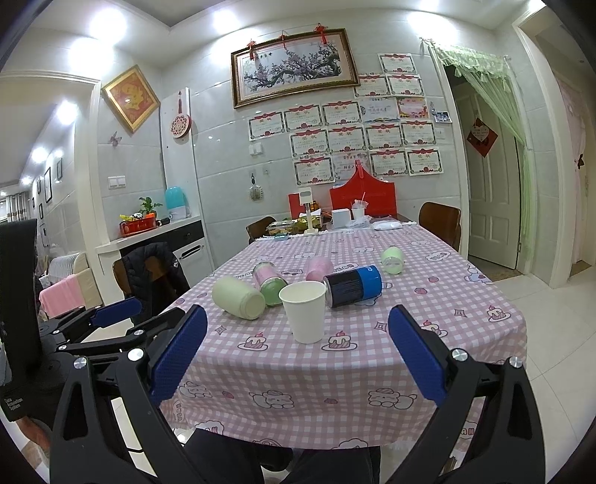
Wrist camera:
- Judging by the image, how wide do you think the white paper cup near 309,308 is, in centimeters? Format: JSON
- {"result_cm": 6.0}
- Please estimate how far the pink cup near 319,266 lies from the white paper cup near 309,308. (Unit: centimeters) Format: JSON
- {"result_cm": 22.6}
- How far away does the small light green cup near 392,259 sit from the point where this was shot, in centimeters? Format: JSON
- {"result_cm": 53.9}
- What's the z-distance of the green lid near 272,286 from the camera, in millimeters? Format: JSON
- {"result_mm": 481}
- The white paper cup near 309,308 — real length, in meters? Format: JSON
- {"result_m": 0.105}
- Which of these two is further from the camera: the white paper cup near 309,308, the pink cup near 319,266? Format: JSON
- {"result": "pink cup"}
